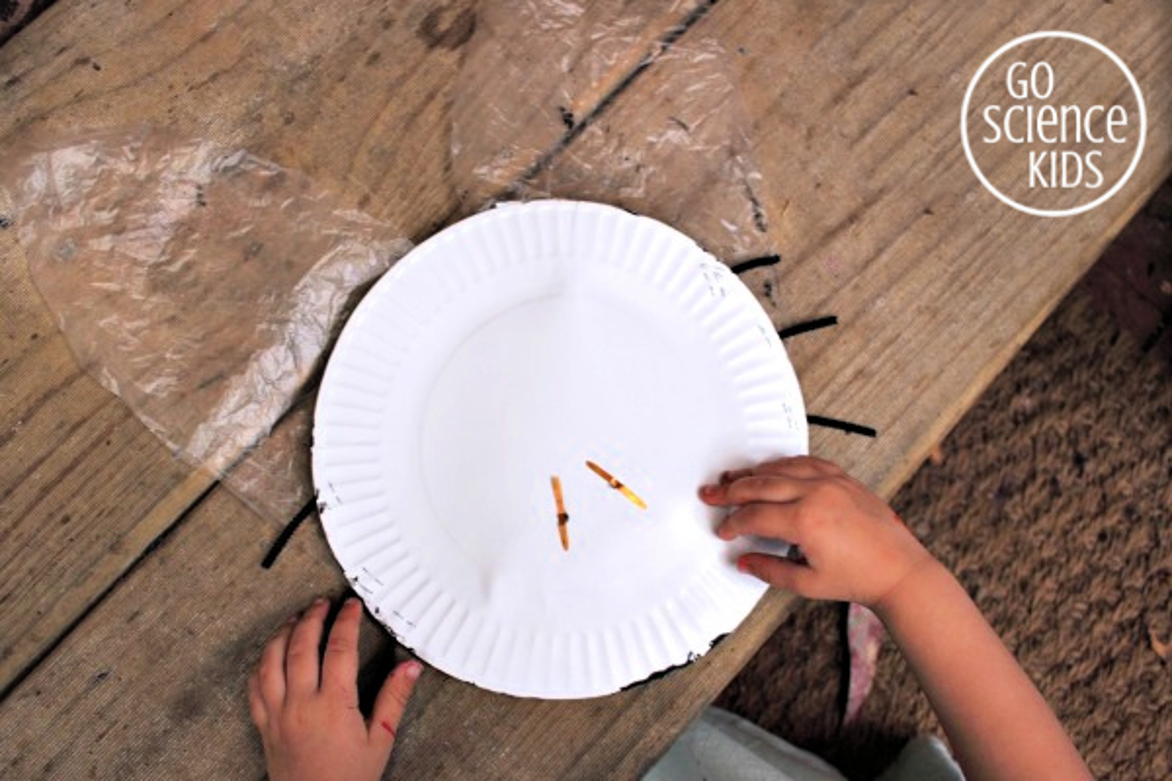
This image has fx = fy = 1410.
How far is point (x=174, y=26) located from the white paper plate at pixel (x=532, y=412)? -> around 25.1 centimetres
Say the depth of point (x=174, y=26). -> around 67.1 centimetres
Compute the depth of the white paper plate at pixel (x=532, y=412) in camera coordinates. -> around 65.7 centimetres
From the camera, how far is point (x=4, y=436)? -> around 65.8 centimetres
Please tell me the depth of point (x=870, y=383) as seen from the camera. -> around 69.3 centimetres
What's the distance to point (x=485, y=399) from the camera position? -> around 65.6 centimetres
